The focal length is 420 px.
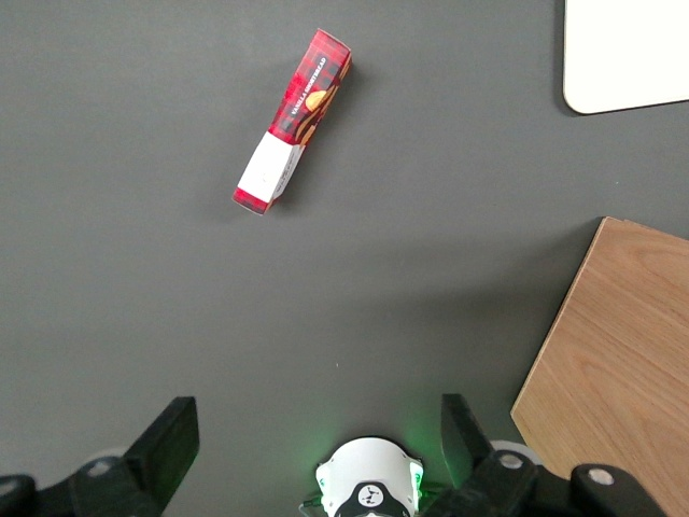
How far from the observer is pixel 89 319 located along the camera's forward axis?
2.135ft

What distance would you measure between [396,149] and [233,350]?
15.68 inches

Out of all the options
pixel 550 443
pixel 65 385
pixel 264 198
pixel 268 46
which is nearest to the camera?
pixel 264 198

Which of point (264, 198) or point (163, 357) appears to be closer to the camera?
point (264, 198)

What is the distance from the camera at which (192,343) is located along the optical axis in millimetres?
662

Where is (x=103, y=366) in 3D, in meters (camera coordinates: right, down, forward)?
(-0.398, 0.167, 0.677)

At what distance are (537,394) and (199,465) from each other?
585 millimetres

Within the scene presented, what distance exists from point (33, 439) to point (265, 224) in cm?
57.4

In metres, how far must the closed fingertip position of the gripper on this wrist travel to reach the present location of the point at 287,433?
0.609

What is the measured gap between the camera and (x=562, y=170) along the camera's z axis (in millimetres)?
575

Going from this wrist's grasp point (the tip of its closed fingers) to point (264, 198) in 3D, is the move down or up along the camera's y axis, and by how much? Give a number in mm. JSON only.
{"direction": "up", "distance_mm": 129}

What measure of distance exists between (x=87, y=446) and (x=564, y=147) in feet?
2.975

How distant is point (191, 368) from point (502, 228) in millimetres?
532

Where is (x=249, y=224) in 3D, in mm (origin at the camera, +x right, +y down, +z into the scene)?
(-142, -57, 603)

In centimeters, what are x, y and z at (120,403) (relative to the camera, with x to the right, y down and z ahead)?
(-38.4, 23.5, 69.9)

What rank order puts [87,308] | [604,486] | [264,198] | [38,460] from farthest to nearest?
[38,460] > [87,308] > [264,198] > [604,486]

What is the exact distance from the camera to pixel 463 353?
66.4cm

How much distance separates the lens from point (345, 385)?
684mm

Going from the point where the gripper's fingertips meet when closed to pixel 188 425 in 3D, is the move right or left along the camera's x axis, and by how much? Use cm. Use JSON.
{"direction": "left", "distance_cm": 4.2}

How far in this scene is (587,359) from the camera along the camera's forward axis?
546mm

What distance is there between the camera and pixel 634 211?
1.941ft

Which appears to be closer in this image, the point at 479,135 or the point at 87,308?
the point at 479,135

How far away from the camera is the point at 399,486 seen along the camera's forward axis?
0.659 meters

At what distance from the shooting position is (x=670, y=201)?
0.587 meters

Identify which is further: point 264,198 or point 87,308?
point 87,308

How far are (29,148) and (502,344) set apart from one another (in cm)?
74.5

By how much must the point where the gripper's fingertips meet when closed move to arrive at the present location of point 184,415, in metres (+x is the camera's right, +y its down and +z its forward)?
(-0.041, -0.003, -0.027)
